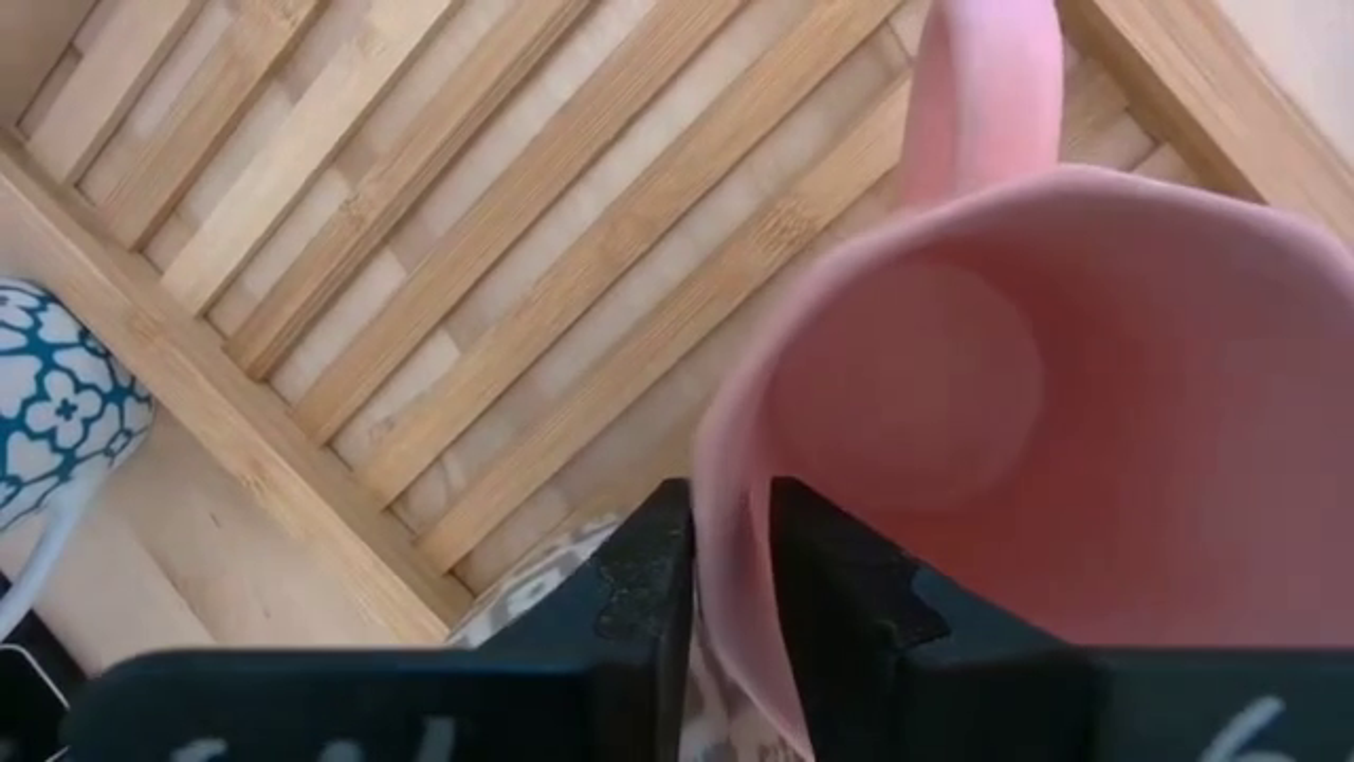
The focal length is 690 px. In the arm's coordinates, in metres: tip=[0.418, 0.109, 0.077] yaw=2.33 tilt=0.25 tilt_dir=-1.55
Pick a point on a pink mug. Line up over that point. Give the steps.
Pink mug: at (995, 424)
Spot straight below the gripper: (740, 501)
Offset right in the image ≈ 0.056 m
Offset up in the image ≈ -0.002 m
Image right, in the arm's axes = (cos(yaw), sin(yaw)) = (cos(2.33), sin(2.33)) = (-0.688, 0.725)
Image up, in the arm's axes = (-sin(yaw), cos(yaw)) = (-0.725, -0.688)
Move = offset right × image right + offset up × image up = 0.056 × (-0.688, 0.725) + (-0.002) × (-0.725, -0.688) = (-0.037, 0.042) m
Target = tip + move = (0.418, 0.109) + (-0.037, 0.042) = (0.381, 0.151) m
Length of the move = √((-0.037)² + 0.042²) = 0.056 m
Lined up before the move (within 0.02 m)? 0.056 ≥ 0.02, so no
